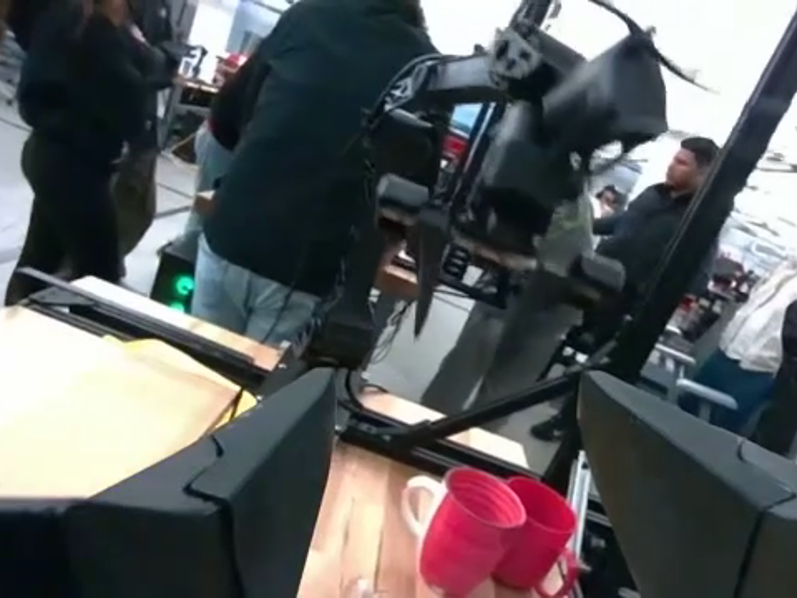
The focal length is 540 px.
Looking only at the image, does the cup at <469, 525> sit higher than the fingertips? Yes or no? no
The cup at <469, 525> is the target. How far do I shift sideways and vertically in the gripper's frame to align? 0.036 m to the right and 0.310 m down
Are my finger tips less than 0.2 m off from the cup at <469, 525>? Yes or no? no
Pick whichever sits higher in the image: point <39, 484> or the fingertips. the fingertips
